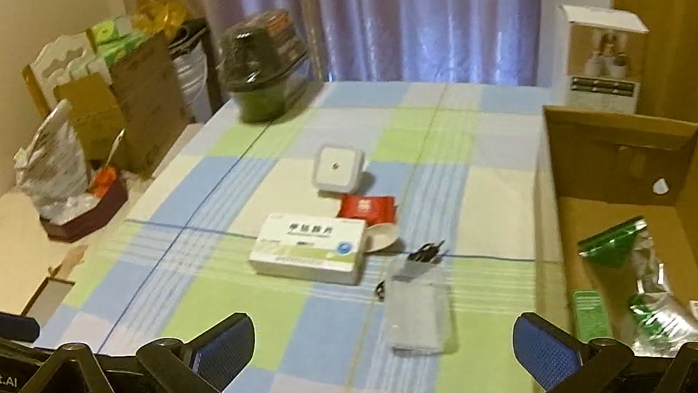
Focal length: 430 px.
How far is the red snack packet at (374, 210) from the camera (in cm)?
52.4
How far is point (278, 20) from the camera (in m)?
0.69
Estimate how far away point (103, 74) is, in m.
1.04
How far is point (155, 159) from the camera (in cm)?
132.0
